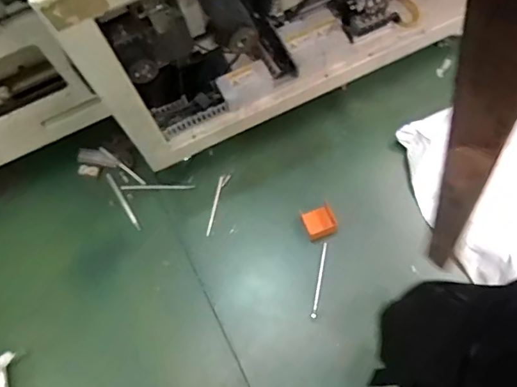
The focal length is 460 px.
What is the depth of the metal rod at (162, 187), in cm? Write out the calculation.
Edges: (120, 188), (194, 187)
Physical size ≈ 25.6 cm
Size in the image = √((194 - 120)² + (188 - 187)²) = 74 px
Depth = focal length × physical size / size in the image = 460 × 25.6 / 74 = 159.1 cm
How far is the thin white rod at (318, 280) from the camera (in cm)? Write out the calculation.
Edges: (326, 241), (313, 320)
Physical size ≈ 25.9 cm
Size in the image = √((326 - 313)² + (320 - 241)²) = 80 px
Depth = focal length × physical size / size in the image = 460 × 25.9 / 80 = 148.9 cm
